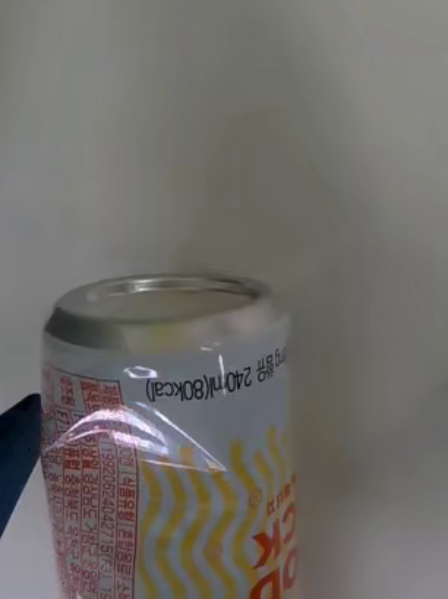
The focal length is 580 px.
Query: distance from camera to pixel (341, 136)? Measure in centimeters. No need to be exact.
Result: ~13 cm.
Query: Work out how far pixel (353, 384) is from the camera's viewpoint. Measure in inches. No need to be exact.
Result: ~6 in.
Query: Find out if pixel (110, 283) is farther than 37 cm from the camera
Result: No.
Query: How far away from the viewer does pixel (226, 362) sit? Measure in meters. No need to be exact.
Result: ~0.11 m.
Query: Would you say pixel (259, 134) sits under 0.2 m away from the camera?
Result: Yes.
